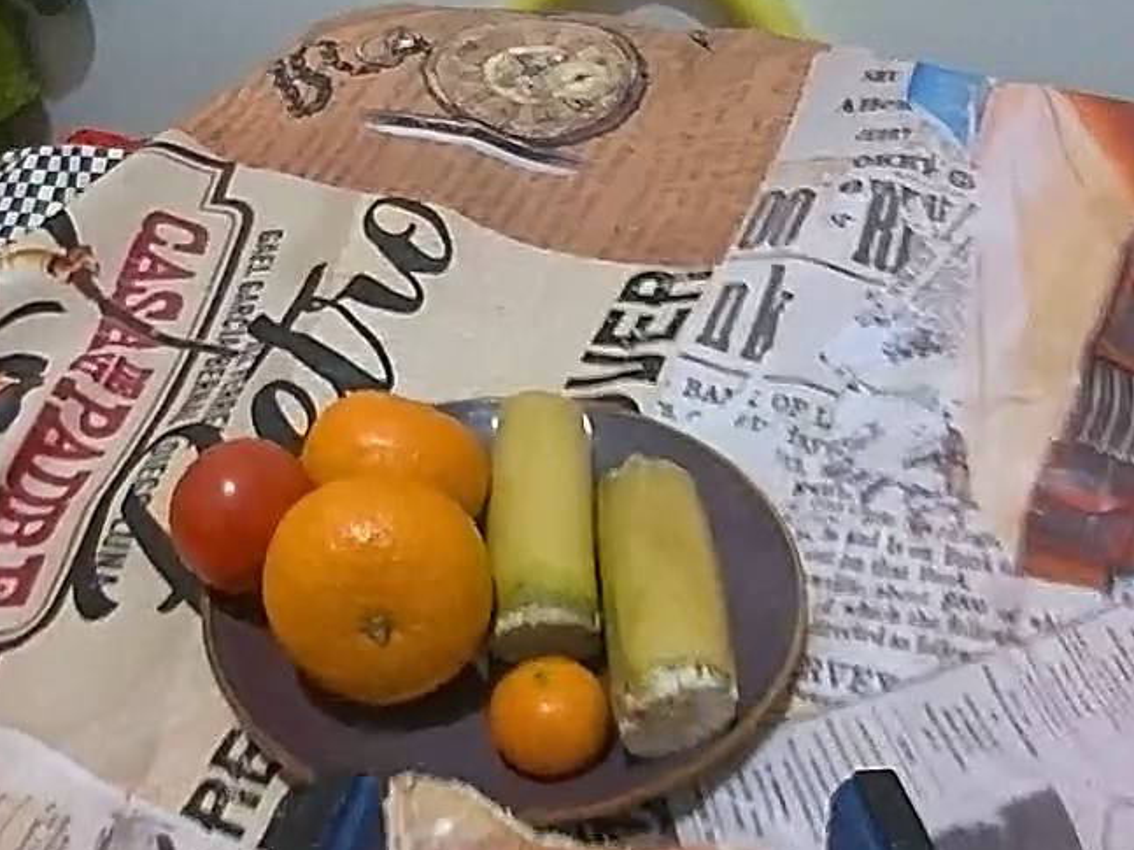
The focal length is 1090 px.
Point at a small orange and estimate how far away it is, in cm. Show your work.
Location: (372, 430)
Edge pixels: (311, 429), (490, 466)
Apparent span = sqrt((490 - 311)^2 + (466 - 429)^2) = 183 px
Actual span ≈ 6.0 cm
Depth = focal length * actual span / apparent span = 1090 * 6.0 / 183 = 35.7 cm
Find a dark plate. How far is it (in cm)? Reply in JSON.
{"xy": [295, 722], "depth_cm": 30.6}
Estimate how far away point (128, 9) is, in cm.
140.3
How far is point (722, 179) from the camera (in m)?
0.55
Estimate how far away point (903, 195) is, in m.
0.51
